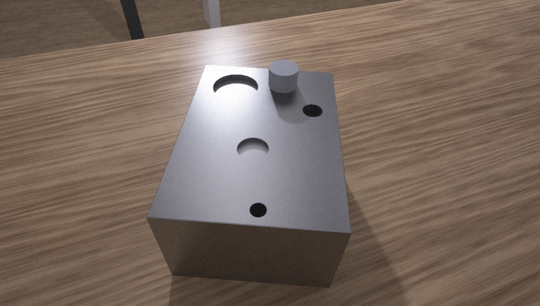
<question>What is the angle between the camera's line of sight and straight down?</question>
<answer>44 degrees</answer>
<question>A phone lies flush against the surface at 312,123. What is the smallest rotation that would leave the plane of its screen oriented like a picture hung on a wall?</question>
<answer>90 degrees</answer>
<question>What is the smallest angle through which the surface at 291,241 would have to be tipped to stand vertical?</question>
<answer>0 degrees</answer>
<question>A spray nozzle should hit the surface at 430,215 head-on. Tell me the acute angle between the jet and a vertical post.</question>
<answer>0 degrees</answer>
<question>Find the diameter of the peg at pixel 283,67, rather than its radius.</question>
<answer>1 in</answer>
